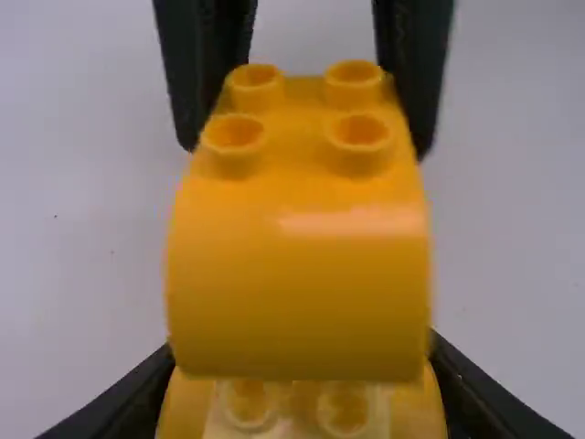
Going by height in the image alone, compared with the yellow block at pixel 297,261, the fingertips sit lower.
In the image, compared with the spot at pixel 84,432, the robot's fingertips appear higher.
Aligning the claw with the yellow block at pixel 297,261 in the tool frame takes 0.1 cm left and 4.8 cm up.
